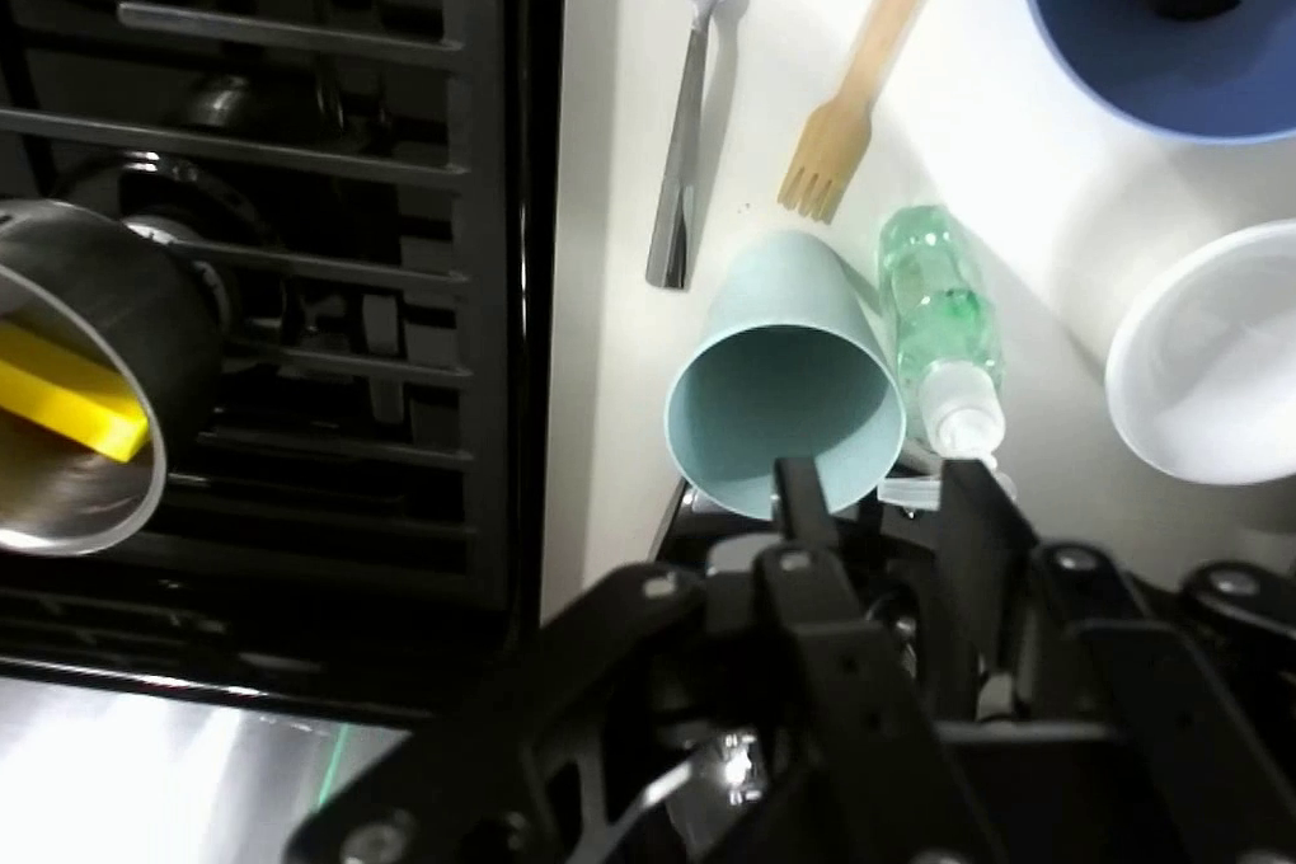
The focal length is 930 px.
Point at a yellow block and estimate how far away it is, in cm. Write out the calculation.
Position in the image: (51, 388)
Edges: (37, 425), (72, 353)
Span in the image = √((72 - 37)² + (425 - 353)²) = 80 px
Actual span ≈ 3.7 cm
Distance = focal length × actual span / span in the image = 930 × 3.7 / 80 = 43.0 cm
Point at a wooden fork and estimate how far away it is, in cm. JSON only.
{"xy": [836, 141], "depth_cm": 41.5}
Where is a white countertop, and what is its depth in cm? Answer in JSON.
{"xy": [613, 369], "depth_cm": 49.0}
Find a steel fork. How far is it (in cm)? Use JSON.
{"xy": [685, 158], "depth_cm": 41.8}
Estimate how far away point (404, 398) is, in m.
0.52
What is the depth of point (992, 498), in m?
0.15
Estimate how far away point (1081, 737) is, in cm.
9.5
